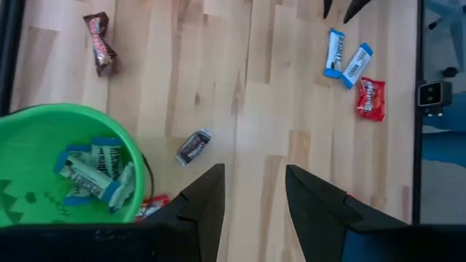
Turning the camera which way, left or right, would fail to move the red packet at (371,101) toward the centre of the frame?
Answer: left
Should a planner that only sees the left half of the picture be able to grasp the red packet at (371,101)?
Answer: no
